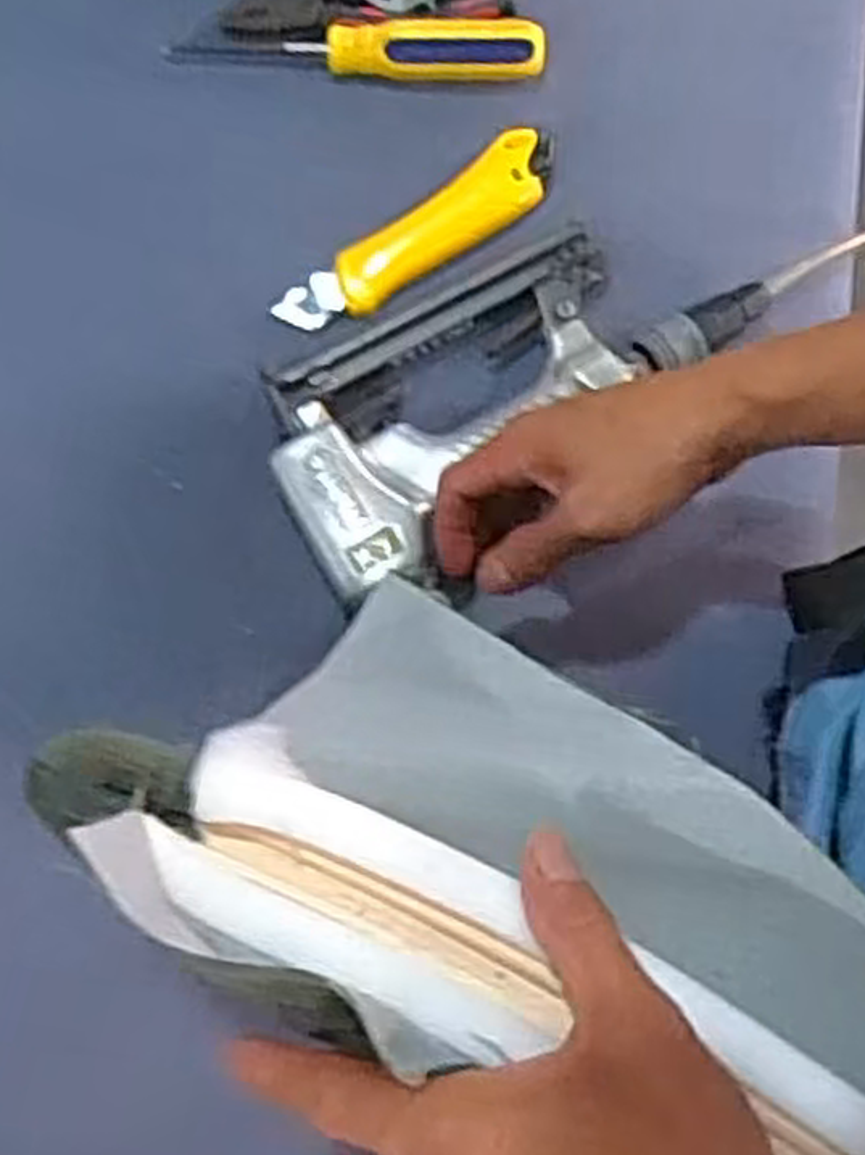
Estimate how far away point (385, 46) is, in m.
0.632
